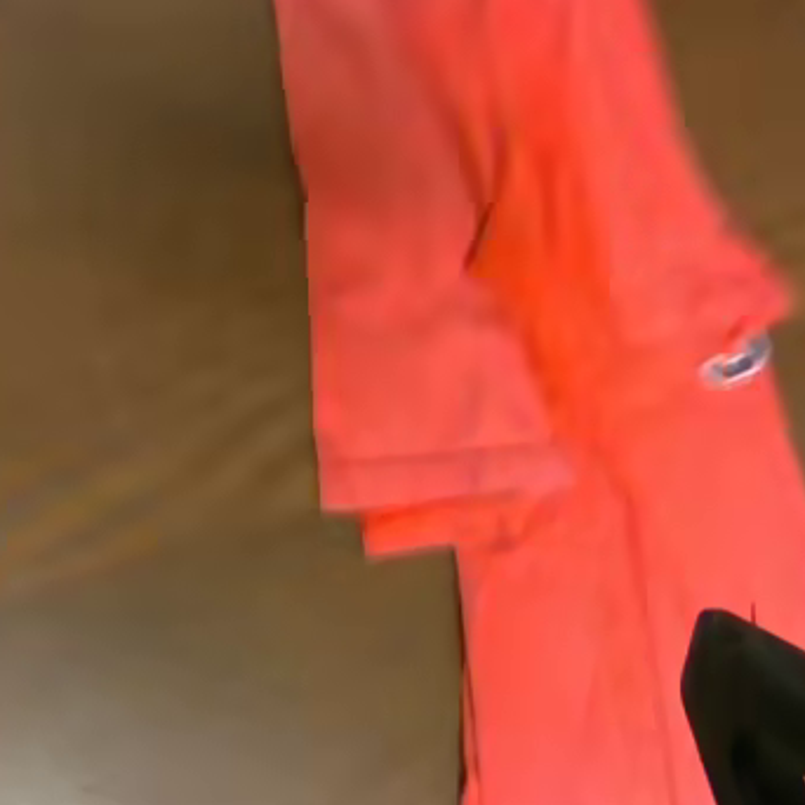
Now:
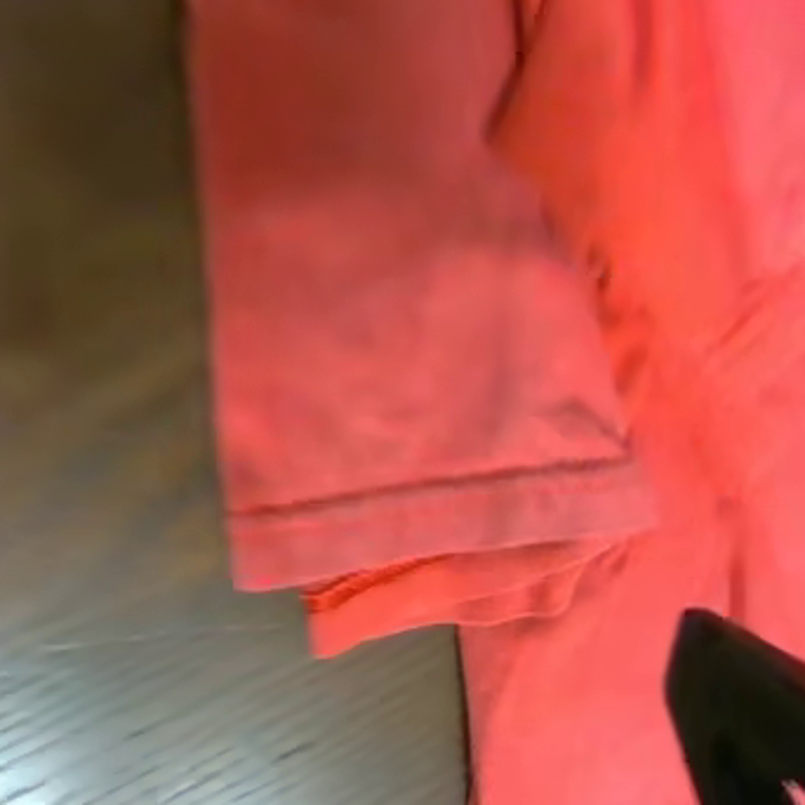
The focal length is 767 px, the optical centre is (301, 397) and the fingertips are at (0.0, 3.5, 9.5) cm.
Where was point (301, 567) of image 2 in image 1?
[361, 496]
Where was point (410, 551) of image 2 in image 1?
[425, 492]
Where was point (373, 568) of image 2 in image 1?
[403, 503]
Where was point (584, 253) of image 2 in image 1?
[522, 330]
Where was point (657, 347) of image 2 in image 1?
[569, 388]
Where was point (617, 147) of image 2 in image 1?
[538, 272]
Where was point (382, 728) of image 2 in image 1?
[407, 609]
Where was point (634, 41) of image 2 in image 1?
[544, 217]
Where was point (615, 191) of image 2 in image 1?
[538, 295]
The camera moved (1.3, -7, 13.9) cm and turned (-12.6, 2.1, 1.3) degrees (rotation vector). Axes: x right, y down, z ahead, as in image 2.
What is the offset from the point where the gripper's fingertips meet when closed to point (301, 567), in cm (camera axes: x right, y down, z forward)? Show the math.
Same point in image 1: (361, 496)
Lens distortion: small
Corrected for the turn = (361, 496) rotated by (12.6, -2.1, -1.3) degrees = (333, 325)
Shift in y = 325 - 567 = -242 px
Pixels from centre = 325 - 397 = -72 px
Depth = (focal length · move down - pixels from centre · move ahead) / shift = (767 · (-7) - (-72) · 13.9) / (-242) = (-5369 - (-1000.8)) / (-242) = -4368.2 / (-242) = 18.1 cm
Right of the camera = (x - centre x) · depth / focal length = (301 - 301) · 18.1 / 767 = 0.0 cm
Down from the camera = (y - centre y) · depth / focal length = (567 - 397) · 18.1 / 767 = 4.0 cm
From the fingertips = (right, down, depth) - fingertips = (0.0, 4.0, 18.1) - (0.0, 3.5, 9.5) = (0.0, 0.5, 8.6) cm
Between the fingers? no
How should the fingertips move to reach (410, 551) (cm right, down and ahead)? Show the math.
Same point in image 1: (425, 492)
Lens distortion: small
Corrected for the turn = (425, 492) rotated by (12.6, -2.1, -1.3) degrees = (396, 320)
Shift in y = 320 - 551 = -231 px
Pixels from centre = 320 - 397 = -77 px
Depth = (focal length · move down - pixels from centre · move ahead) / shift = (767 · (-7) - (-77) · 13.9) / (-231) = (-5369 - (-1070.3)) / (-231) = -4298.7 / (-231) = 18.6 cm
Right of the camera = (x - centre x) · depth / focal length = (410 - 301) · 18.6 / 767 = 2.6 cm
Down from the camera = (y - centre y) · depth / focal length = (551 - 397) · 18.6 / 767 = 3.7 cm
From the fingertips = (right, down, depth) - fingertips = (2.6, 3.7, 18.6) - (0.0, 3.5, 9.5) = (2.6, 0.2, 9.1) cm
Between the fingers? no
